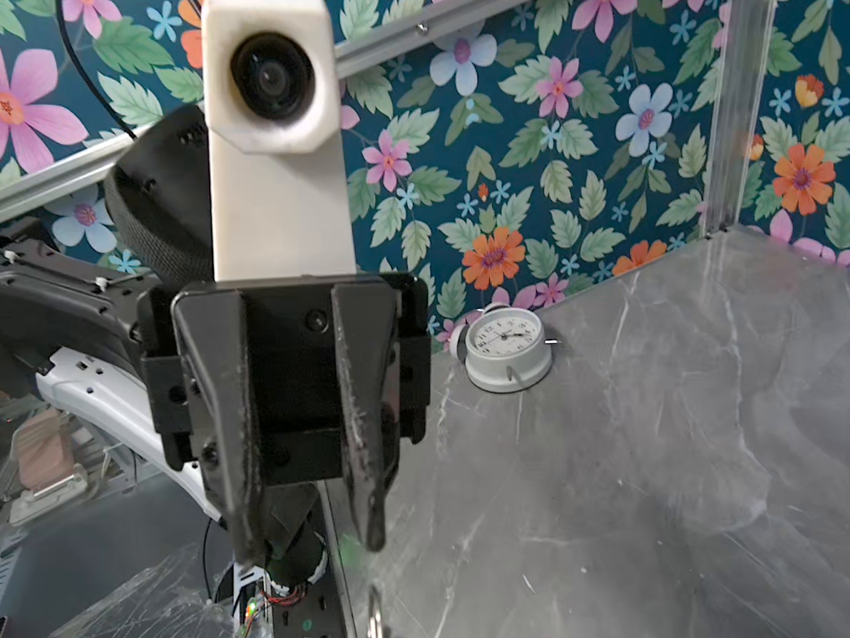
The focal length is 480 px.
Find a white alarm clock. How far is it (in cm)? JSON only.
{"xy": [508, 347], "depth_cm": 63.2}
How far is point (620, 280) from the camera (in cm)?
73.7
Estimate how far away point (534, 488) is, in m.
0.525
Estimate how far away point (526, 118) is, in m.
0.657
